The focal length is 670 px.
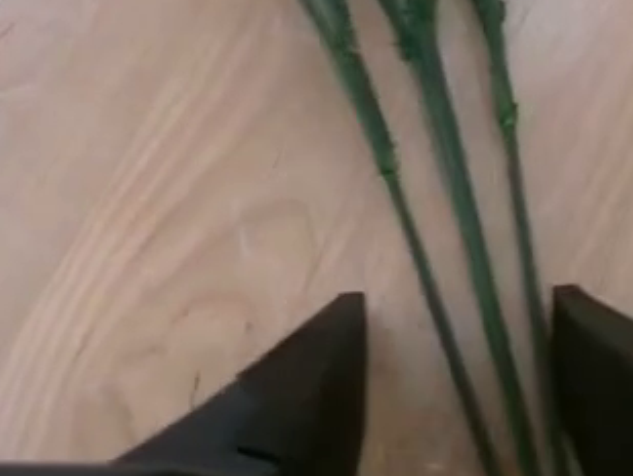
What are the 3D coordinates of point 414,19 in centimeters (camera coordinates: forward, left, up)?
(12.5, -1.9, 4.2)

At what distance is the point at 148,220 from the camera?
13.0 cm

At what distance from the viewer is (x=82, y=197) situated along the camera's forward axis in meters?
0.135

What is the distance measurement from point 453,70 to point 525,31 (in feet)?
0.055

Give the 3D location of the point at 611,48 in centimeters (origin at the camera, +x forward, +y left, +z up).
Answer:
(11.9, -5.6, 3.6)

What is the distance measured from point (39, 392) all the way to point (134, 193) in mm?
39

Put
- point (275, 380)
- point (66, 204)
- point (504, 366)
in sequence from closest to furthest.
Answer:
point (275, 380), point (504, 366), point (66, 204)

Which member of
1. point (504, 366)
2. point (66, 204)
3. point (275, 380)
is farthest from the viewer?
point (66, 204)

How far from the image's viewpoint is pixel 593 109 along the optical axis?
11.6 cm

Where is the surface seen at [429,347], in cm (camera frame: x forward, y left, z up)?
(11.2, -1.9, -1.8)

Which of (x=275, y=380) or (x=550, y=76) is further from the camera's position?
(x=550, y=76)

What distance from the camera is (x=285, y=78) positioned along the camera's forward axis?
0.430ft

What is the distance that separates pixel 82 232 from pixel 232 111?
37mm

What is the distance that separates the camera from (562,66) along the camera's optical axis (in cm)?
12.0

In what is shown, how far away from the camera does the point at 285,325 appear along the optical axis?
0.118m

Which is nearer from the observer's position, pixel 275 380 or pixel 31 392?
pixel 275 380

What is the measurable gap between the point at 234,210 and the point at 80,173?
0.033m

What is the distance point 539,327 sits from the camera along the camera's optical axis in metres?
0.108

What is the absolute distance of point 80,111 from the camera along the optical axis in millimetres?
141

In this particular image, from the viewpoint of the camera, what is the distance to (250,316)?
0.394ft

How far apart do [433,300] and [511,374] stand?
0.058ft

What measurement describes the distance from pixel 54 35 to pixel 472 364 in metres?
0.111
